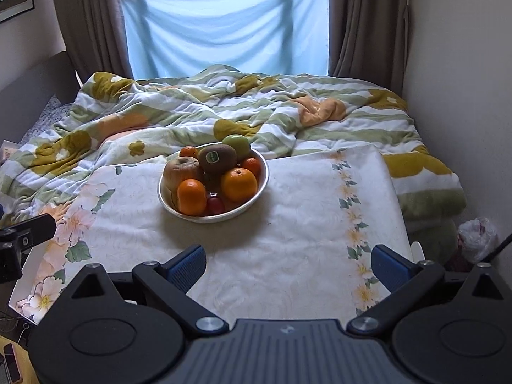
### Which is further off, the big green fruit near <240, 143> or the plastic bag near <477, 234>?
plastic bag

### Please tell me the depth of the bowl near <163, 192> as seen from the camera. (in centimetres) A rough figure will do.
41

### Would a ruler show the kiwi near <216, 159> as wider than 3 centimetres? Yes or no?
yes

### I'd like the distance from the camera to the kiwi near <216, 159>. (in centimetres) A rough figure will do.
41

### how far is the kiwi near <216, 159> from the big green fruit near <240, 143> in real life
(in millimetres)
66

